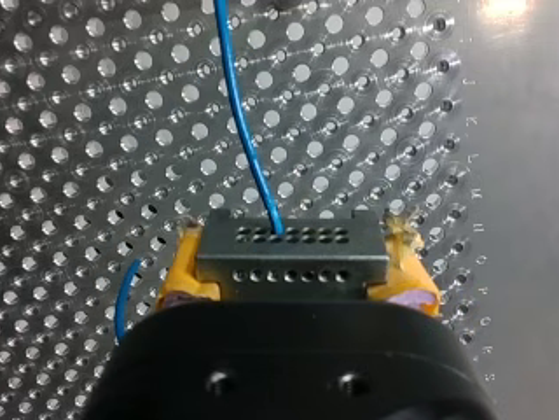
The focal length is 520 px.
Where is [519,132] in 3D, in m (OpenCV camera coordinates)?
(0.138, -0.044, 0.300)

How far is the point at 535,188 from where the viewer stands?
0.310 metres

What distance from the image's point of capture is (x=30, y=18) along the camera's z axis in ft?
0.985

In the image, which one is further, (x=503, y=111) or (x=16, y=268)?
(x=16, y=268)

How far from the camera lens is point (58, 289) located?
0.350 m

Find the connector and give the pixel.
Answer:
(292, 252)

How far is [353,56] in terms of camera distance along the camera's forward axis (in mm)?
294

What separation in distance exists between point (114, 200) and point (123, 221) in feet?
0.047

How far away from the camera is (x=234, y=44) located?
0.975ft

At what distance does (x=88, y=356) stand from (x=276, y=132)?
203mm

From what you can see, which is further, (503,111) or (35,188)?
(35,188)

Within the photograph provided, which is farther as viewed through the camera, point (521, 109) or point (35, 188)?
point (35, 188)

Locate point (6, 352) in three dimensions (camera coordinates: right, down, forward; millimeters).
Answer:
(-190, 99, 370)

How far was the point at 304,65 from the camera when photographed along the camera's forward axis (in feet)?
0.976

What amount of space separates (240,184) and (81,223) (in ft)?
0.346

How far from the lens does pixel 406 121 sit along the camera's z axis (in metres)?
0.303

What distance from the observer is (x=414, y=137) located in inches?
12.01

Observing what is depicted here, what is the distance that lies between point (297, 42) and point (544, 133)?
15.0 centimetres
